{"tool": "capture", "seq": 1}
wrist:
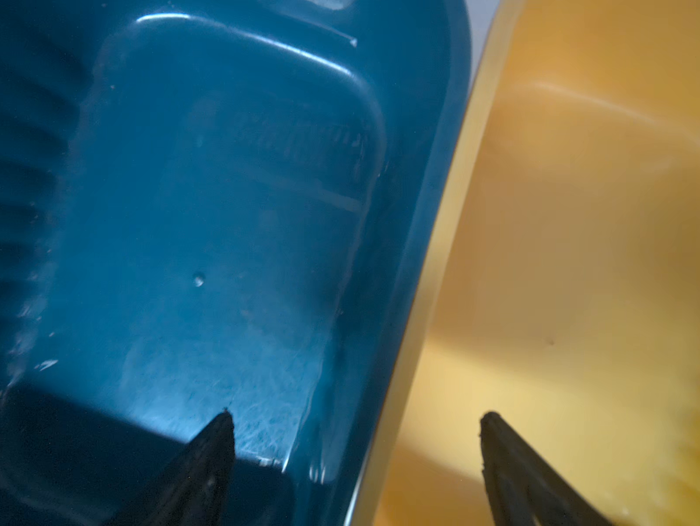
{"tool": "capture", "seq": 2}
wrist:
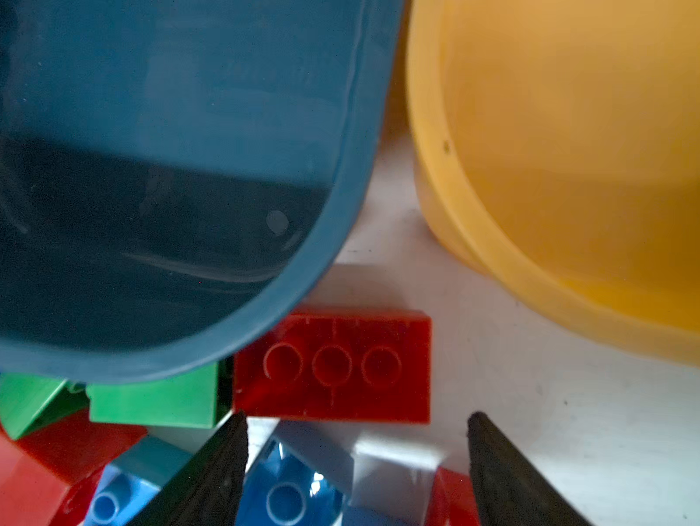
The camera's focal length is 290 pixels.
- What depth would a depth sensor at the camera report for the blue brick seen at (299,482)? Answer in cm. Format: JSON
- {"value_cm": 10.0}
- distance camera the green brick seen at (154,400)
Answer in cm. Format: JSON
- {"value_cm": 8.9}
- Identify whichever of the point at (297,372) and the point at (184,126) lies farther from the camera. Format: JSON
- {"value": "point at (184,126)"}
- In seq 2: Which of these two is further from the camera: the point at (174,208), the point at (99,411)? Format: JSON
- {"value": "point at (174,208)"}
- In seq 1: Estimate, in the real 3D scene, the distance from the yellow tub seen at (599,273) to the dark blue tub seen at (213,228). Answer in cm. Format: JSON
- {"value_cm": 18.2}
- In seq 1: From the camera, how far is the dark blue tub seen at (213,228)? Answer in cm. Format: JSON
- {"value_cm": 13.6}
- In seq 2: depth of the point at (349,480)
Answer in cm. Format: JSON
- {"value_cm": 10.9}
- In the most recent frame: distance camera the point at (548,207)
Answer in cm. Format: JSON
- {"value_cm": 11.1}
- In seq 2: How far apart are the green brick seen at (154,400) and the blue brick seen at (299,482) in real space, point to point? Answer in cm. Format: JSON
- {"value_cm": 5.3}
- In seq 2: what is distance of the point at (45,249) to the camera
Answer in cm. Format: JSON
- {"value_cm": 11.5}
